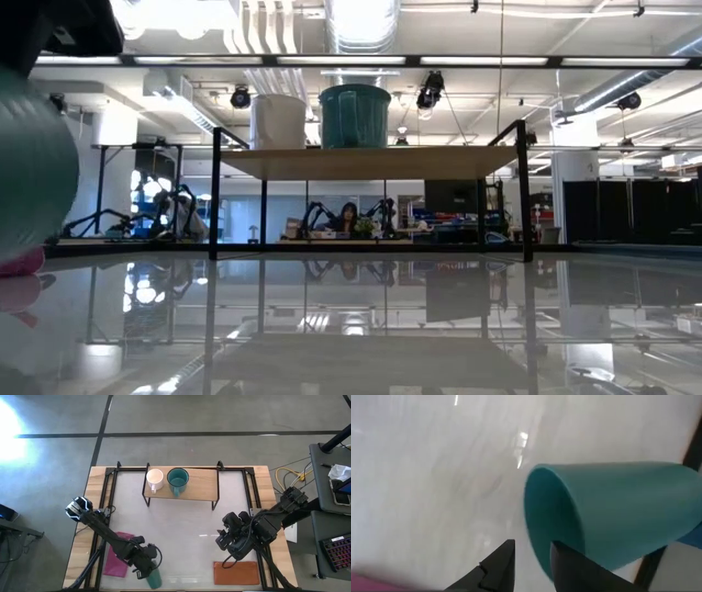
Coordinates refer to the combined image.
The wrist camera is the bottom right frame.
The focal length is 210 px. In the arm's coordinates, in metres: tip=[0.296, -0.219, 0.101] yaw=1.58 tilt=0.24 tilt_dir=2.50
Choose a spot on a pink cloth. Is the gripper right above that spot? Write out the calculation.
Pink cloth: pixel (358, 584)
Going straight down, the gripper lands at: (509, 514)
Gap right in the picture ~ -0.146 m
Gap up in the picture ~ -0.063 m
Picture right, in the arm's axes = (cos(yaw), sin(yaw)) = (cos(1.58), sin(1.58)) = (-0.009, 1.000)
Picture up, in the arm's axes = (-sin(yaw), cos(yaw)) = (-1.000, -0.009)
Move = gap right * picture right + gap up * picture up = -0.146 * (-0.009, 1.000) + (-0.063) * (-1.000, -0.009) = (0.064, -0.145) m
Target = tip + move = (0.296, -0.219) + (0.064, -0.145) = (0.360, -0.364) m
Distance to move = sqrt(0.064**2 + (-0.145)**2) = 0.158 m
Lined up (within 0.02 m)? 0.158 >= 0.02, so no
